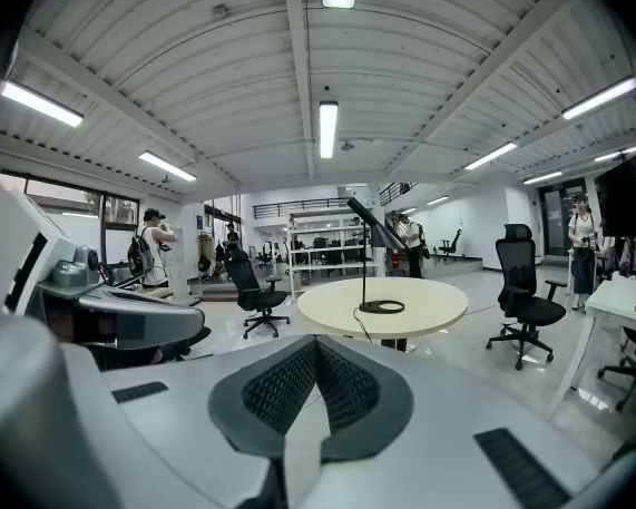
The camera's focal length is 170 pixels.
Pixel x=199, y=246 and pixel x=238, y=163: which one is nearer to the camera? Answer in a sentence.
Answer: Pixel x=238, y=163 is closer.
Distance, pixel x=238, y=163 to pixel x=281, y=195? Tell me briefly.
Answer: Roughly 302 centimeters in a straight line.
Say which is nearer to the lens: pixel x=294, y=331 or pixel x=290, y=314. Tell me briefly.
Answer: Pixel x=294, y=331, it seems.
